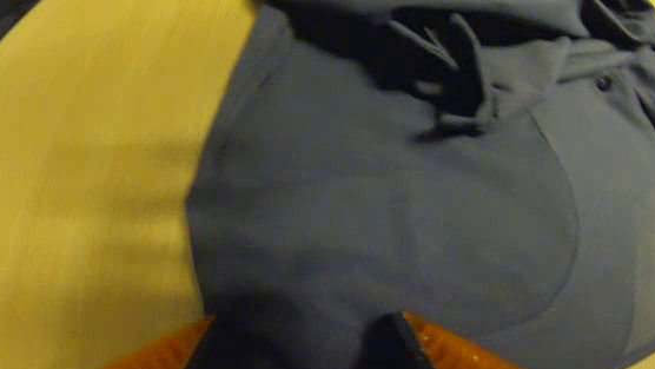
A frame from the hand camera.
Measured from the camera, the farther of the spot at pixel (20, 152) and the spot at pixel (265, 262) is the spot at pixel (20, 152).
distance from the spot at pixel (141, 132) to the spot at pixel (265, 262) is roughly 0.122 metres
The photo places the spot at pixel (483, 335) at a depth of 0.138 metres.
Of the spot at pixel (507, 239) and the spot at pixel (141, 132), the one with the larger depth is the spot at pixel (141, 132).
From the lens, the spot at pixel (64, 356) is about 0.122 metres away.
